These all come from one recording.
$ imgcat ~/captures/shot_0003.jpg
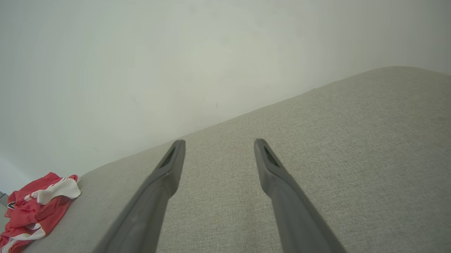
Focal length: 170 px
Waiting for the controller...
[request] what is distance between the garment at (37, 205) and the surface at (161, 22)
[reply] ~0.55 metres
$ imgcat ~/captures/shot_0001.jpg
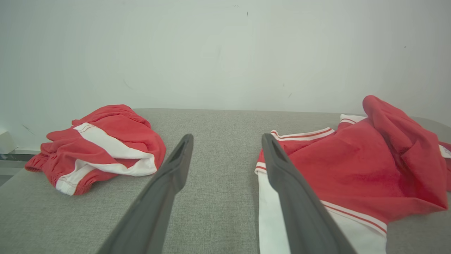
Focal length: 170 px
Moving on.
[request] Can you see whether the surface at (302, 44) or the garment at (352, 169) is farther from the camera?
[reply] the surface at (302, 44)
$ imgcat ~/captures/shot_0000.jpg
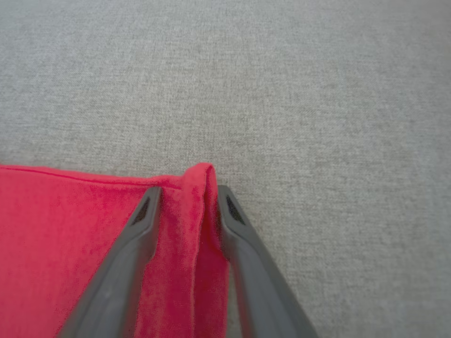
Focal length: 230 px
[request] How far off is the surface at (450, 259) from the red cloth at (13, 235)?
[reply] ~0.18 metres
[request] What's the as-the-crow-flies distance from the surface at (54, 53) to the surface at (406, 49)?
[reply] ~0.21 metres
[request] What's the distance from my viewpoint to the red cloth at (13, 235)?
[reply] ~0.09 metres
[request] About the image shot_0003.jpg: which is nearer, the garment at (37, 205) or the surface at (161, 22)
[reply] the garment at (37, 205)
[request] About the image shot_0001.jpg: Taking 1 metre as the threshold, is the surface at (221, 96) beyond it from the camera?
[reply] no
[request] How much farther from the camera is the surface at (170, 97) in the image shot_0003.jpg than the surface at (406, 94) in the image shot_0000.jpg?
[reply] 0.47 metres
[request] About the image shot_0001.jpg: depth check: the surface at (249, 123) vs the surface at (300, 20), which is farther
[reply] the surface at (300, 20)
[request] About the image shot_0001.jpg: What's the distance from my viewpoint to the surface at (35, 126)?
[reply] ~0.64 metres
